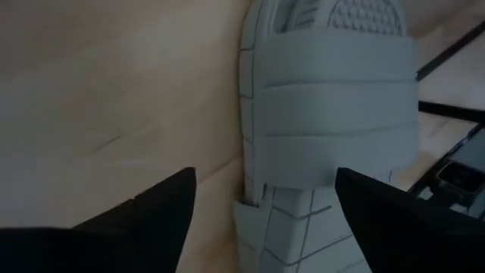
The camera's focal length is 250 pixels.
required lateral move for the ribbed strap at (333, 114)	right
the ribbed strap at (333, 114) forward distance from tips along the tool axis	0.023m
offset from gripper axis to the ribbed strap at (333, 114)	0.034m right / 0.025m up
